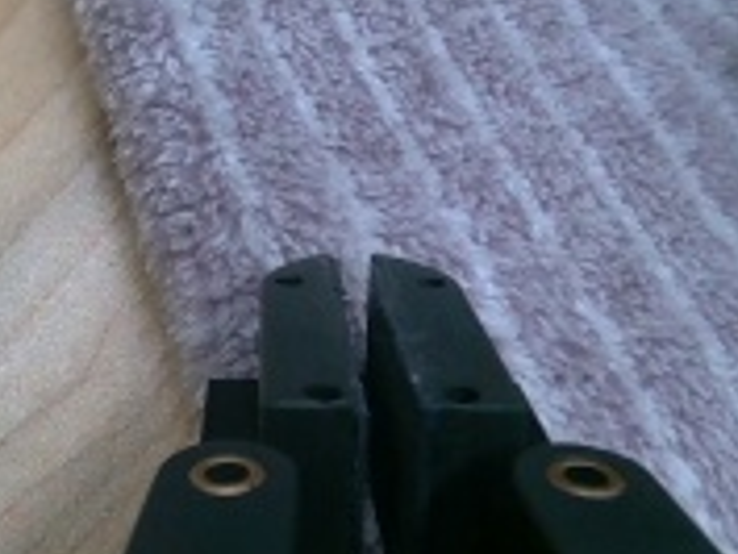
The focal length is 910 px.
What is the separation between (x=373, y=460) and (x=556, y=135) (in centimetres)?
6.1

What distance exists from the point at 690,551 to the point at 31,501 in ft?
0.233

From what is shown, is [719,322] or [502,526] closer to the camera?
[502,526]

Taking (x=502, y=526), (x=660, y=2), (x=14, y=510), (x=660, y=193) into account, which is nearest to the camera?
(x=502, y=526)

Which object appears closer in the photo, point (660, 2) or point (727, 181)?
point (727, 181)

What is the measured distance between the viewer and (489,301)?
10.7cm

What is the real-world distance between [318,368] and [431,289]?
0.063 feet

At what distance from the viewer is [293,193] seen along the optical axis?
11.0 centimetres

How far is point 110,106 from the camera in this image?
11.8cm

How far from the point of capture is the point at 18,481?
0.330 feet

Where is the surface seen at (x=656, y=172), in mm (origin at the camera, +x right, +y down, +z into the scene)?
(39, -14, 130)

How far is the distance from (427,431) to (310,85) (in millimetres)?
64

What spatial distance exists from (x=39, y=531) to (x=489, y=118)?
80 millimetres

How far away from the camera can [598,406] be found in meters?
0.103

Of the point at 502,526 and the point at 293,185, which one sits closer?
the point at 502,526

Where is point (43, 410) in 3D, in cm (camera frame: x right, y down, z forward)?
(-3.9, 1.6, 10.5)

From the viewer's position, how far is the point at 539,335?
0.106 metres

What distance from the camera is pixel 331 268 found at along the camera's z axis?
3.82 inches

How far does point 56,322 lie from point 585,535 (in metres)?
0.073

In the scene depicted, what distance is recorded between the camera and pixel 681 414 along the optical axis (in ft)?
0.345

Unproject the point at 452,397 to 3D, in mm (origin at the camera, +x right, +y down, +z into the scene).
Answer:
(7, 10, 77)

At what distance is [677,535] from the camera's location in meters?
0.064

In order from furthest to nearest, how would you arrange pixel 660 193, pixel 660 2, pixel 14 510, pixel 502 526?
pixel 660 2 → pixel 660 193 → pixel 14 510 → pixel 502 526
